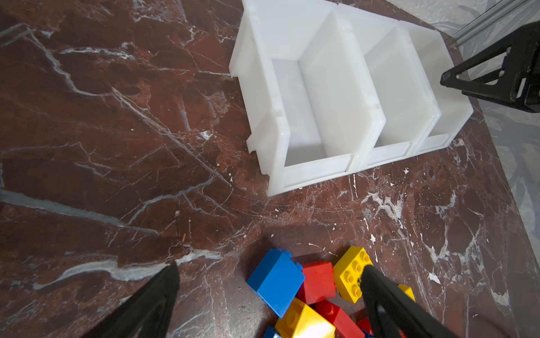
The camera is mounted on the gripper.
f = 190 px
<question>When adding a border on one side to centre the yellow brick seen at (355,259), which side is left without a border, left or right?</question>
<answer>left</answer>
<question>Which half of the photo, left or right, would you crop off to get rid of the yellow brick seen at (355,259)?</question>
<answer>right</answer>
